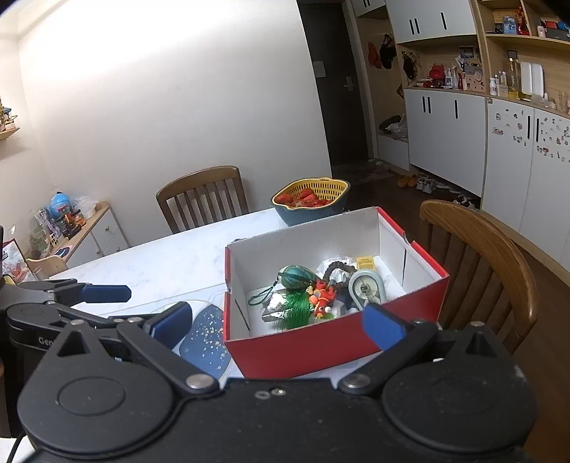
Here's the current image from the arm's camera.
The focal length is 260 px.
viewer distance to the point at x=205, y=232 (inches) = 30
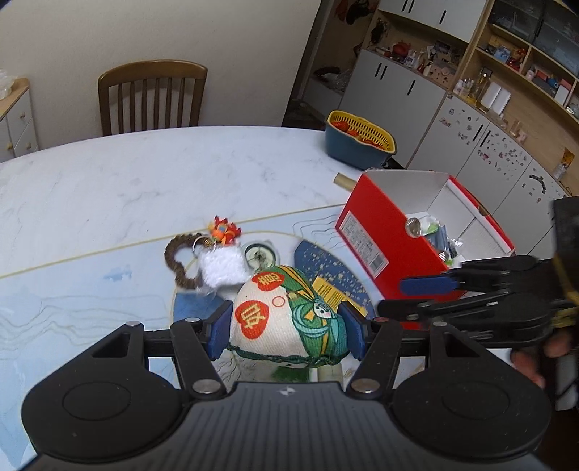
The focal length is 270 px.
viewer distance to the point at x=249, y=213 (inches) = 16
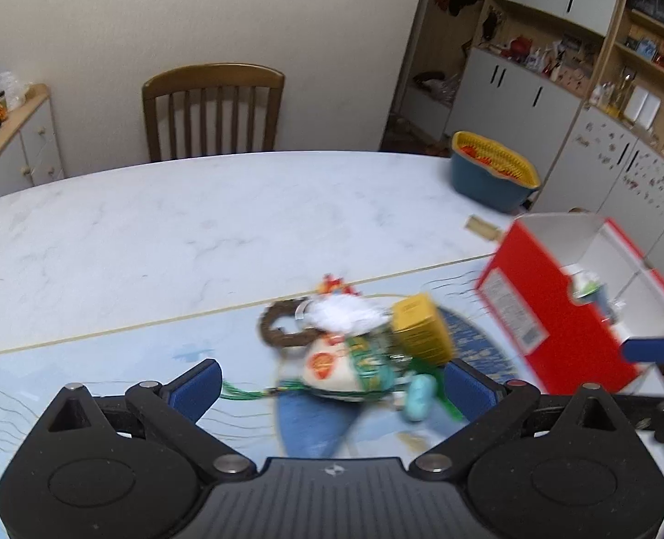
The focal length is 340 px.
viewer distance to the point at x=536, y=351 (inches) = 12
